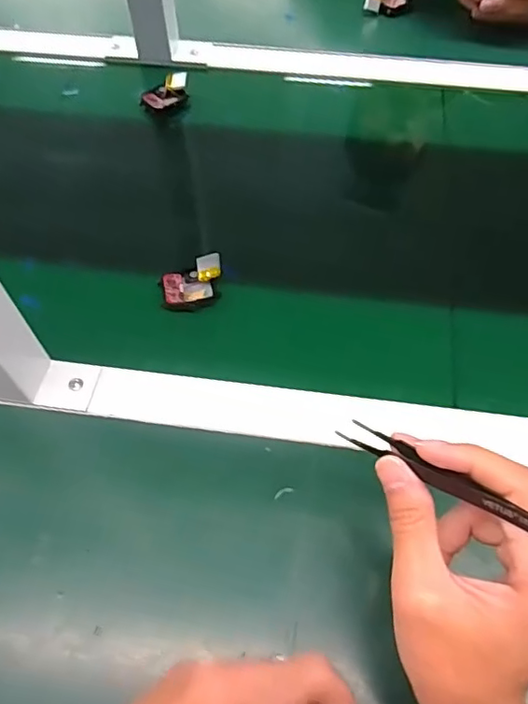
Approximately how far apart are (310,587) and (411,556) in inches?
4.50

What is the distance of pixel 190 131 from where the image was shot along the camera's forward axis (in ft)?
2.365

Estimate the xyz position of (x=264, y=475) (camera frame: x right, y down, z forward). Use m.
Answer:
(0.001, 0.086, 0.364)

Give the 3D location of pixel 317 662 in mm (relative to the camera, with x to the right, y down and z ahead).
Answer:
(26, 147, 246)

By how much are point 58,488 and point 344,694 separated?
252 millimetres

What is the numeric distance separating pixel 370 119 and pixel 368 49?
379 millimetres

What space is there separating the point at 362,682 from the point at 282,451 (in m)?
0.147

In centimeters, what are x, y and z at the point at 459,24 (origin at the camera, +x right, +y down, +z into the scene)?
(23.9, -39.4, 68.4)

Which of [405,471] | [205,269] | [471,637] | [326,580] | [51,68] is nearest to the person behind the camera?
[471,637]

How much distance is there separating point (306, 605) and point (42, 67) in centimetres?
63.6

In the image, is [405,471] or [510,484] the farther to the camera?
[405,471]

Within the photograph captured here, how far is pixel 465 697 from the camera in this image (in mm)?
220

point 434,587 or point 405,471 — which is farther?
point 405,471

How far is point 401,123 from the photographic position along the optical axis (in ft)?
3.386

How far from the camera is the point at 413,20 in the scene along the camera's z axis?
2.258 ft

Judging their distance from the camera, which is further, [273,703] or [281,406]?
[281,406]

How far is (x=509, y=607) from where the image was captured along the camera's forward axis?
211 millimetres

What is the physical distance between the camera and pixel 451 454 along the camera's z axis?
9.44 inches

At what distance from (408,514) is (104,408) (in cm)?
23.8

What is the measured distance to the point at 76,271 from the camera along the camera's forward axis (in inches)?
21.32

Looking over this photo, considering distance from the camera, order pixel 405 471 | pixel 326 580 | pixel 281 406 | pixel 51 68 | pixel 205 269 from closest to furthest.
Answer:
pixel 405 471 → pixel 326 580 → pixel 281 406 → pixel 205 269 → pixel 51 68

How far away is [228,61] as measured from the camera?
64.1cm

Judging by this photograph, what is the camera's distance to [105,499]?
384mm
